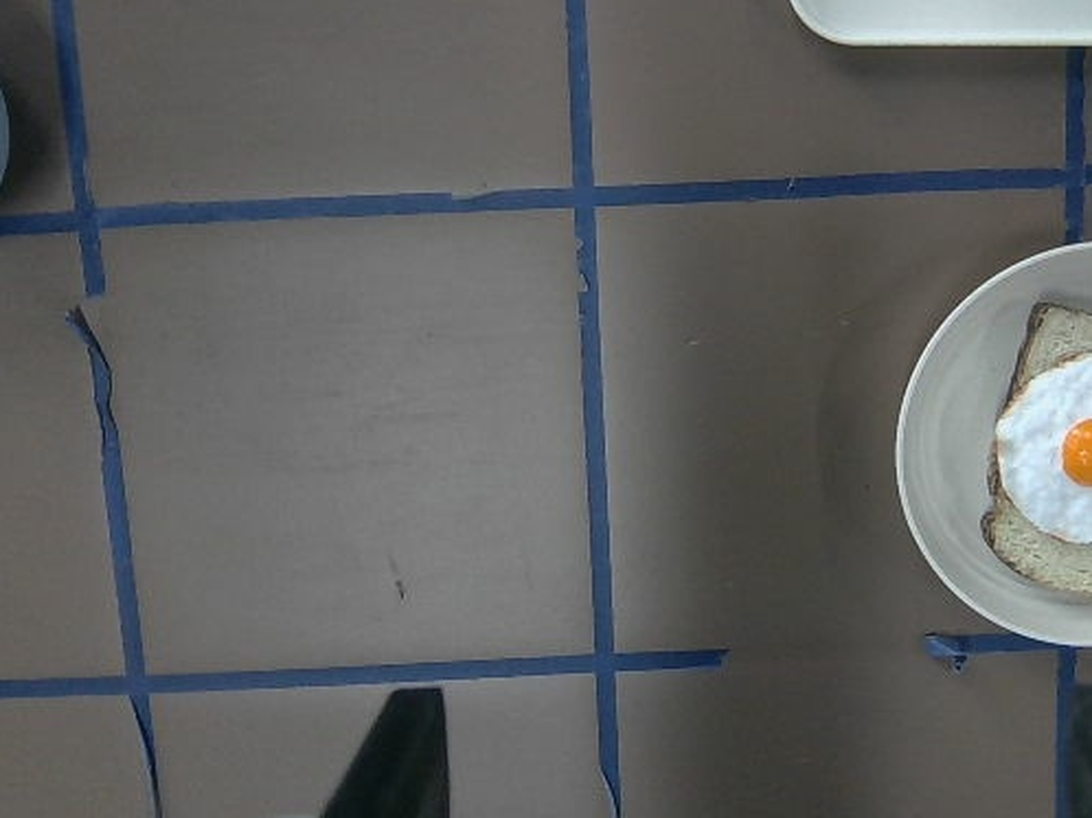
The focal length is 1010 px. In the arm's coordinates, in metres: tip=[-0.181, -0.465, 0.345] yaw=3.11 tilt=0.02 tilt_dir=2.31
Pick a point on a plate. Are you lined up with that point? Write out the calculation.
Plate: pixel (937, 457)
Going straight down, the gripper lands at: (682, 377)
Error right in the picture ≈ 0.127 m
Error up in the picture ≈ -0.041 m
Picture right, in the arm's axes = (cos(yaw), sin(yaw)) = (cos(3.11), sin(3.11)) = (-1.000, 0.032)
Picture up, in the arm's axes = (-sin(yaw), cos(yaw)) = (-0.032, -1.000)
Move = error right × picture right + error up × picture up = 0.127 × (-1.000, 0.032) + (-0.041) × (-0.032, -1.000) = (-0.126, 0.045) m
New position = tip + move = (-0.181, -0.465) + (-0.126, 0.045) = (-0.307, -0.420) m
Distance to move = √((-0.126)² + 0.045²) = 0.134 m
Lined up (within 0.02 m)? 0.134 ≥ 0.02, so no
